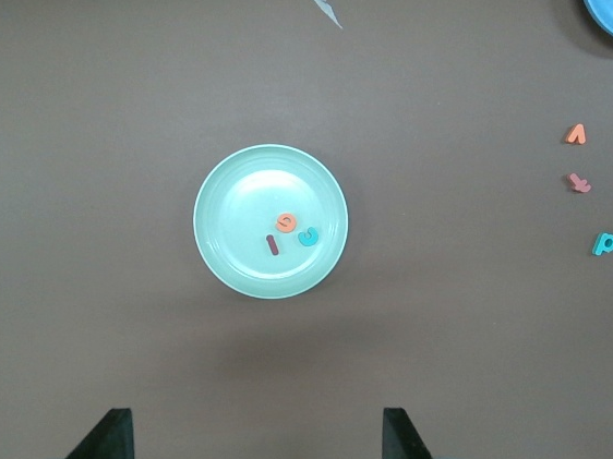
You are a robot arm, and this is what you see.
How far ahead of the fingertips is the green plate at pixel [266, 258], measured along the gripper's pointing direction? Use a full sentence. To be level with the green plate, the gripper must still advance 403 mm.
